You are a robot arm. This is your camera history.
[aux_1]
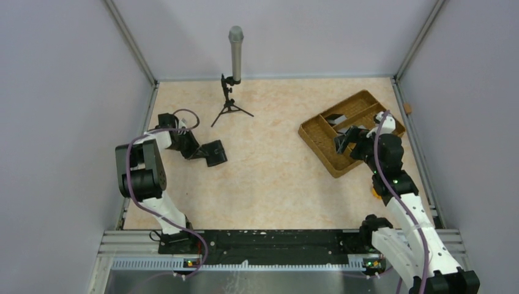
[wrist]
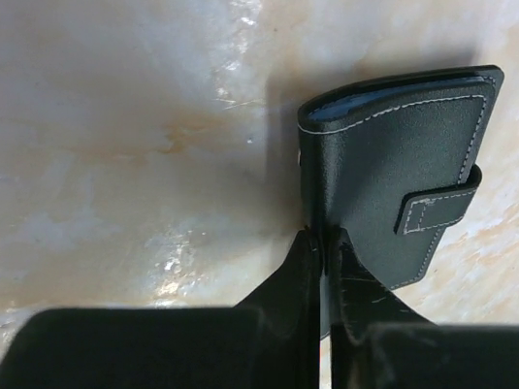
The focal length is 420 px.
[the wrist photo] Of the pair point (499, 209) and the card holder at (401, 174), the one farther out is point (499, 209).
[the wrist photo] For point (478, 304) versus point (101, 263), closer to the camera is point (101, 263).
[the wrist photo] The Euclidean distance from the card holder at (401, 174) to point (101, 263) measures 10 cm.
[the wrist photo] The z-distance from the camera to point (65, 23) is 9 cm.
